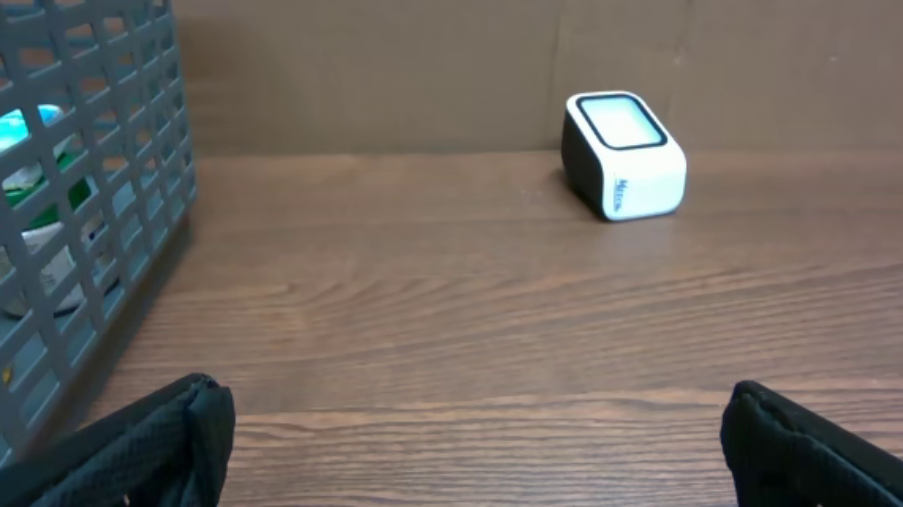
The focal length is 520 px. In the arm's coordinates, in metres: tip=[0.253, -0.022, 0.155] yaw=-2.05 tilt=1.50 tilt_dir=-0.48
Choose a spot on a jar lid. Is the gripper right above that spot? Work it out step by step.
Jar lid: pixel (83, 193)
Spot straight below the gripper: below the picture
Gap right in the picture ≈ -0.209 m
Gap up in the picture ≈ 0.179 m
Picture right, in the arm's axes = (cos(yaw), sin(yaw)) = (cos(-2.05), sin(-2.05)) = (-0.461, -0.887)
Picture up, in the arm's axes = (-sin(yaw), cos(yaw)) = (0.887, -0.461)
Move = gap right · picture right + gap up · picture up = -0.209 · (-0.461, -0.887) + 0.179 · (0.887, -0.461) = (0.255, 0.103) m
Goal = tip + move = (0.253, -0.022) + (0.255, 0.103) = (0.508, 0.081) m
Length of the move = √(0.255² + 0.103²) = 0.275 m
Lined up (within 0.02 m)? 0.275 ≥ 0.02, so no
